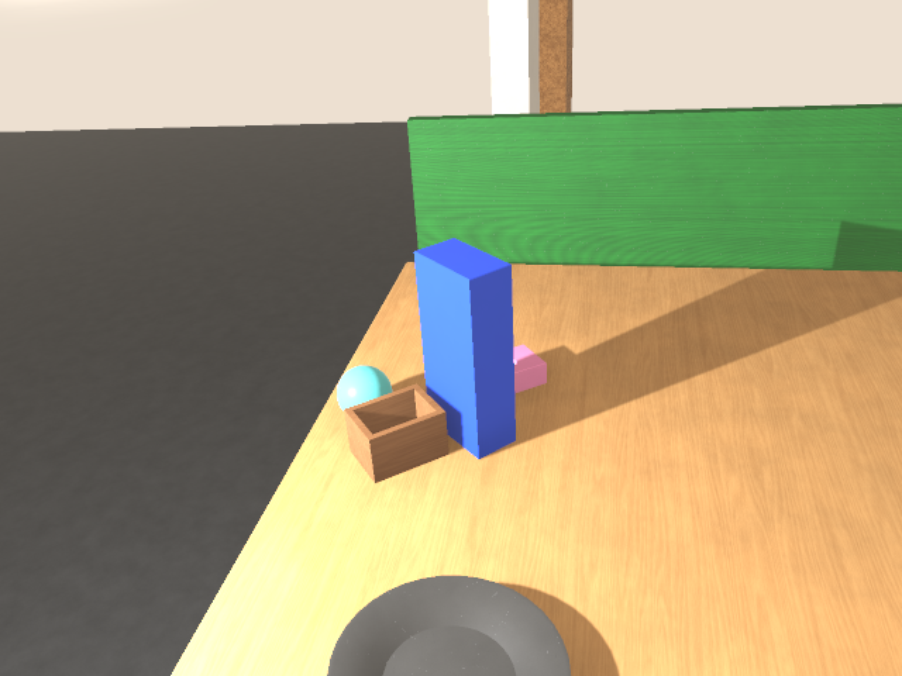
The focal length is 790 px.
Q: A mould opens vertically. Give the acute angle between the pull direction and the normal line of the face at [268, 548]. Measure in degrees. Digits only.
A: 0
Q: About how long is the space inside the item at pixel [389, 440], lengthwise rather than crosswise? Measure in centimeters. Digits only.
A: 6.5
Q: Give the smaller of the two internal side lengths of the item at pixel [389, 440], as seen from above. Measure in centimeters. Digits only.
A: 4.5
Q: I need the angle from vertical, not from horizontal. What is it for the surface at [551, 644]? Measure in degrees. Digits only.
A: 70
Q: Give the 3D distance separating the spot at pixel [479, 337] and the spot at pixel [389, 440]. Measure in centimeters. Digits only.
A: 12.5
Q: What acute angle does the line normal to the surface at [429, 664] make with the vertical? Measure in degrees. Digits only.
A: 0
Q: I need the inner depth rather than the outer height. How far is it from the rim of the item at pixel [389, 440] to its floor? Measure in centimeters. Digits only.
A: 4.3
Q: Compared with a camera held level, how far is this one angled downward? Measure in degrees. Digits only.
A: 29
